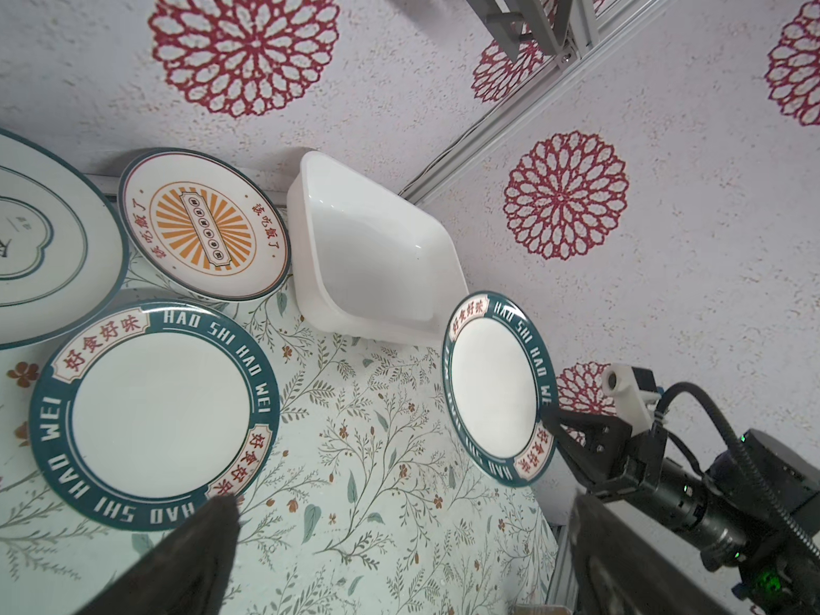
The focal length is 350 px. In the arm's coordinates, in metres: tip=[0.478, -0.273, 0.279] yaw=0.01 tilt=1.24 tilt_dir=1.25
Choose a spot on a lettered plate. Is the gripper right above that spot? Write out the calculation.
Lettered plate: at (153, 410)
Spot straight below the gripper: (129, 567)
Offset right in the image ≈ -0.023 m, after correcting for the viewing angle (in raw pixels, the point is right of the landing spot)
Offset up in the image ≈ 0.104 m
Image right, in the arm's axes = (cos(yaw), sin(yaw)) = (cos(0.01), sin(0.01)) = (1.000, 0.010)
Image up, in the arm's axes = (-sin(yaw), cos(yaw)) = (-0.010, 1.000)
Move = offset right × image right + offset up × image up = -0.023 × (1.000, 0.010) + 0.104 × (-0.010, 1.000) = (-0.024, 0.104) m
Target = tip + move = (0.478, -0.273) + (-0.024, 0.104) = (0.454, -0.169) m
Length of the move = √((-0.024)² + 0.104²) = 0.107 m
Lined up (within 0.02 m)? 0.107 ≥ 0.02, so no
